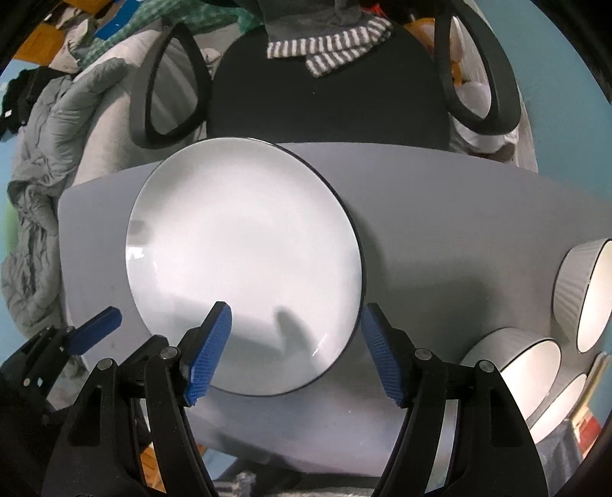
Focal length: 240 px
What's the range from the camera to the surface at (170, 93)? It's about 671 millimeters away.
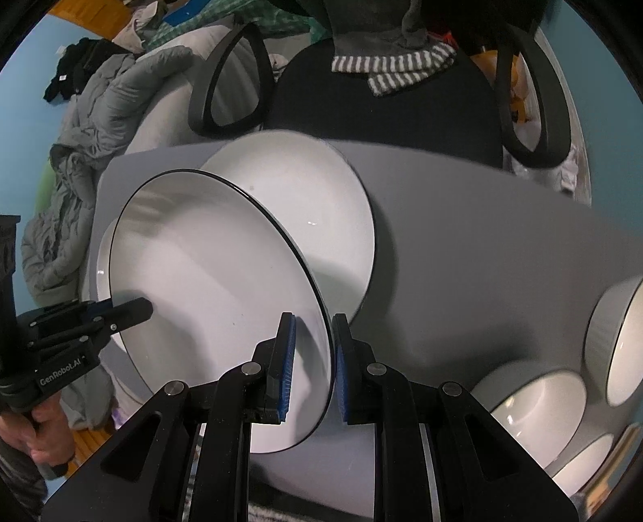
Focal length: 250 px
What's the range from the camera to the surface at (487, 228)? It's about 152 millimeters away.
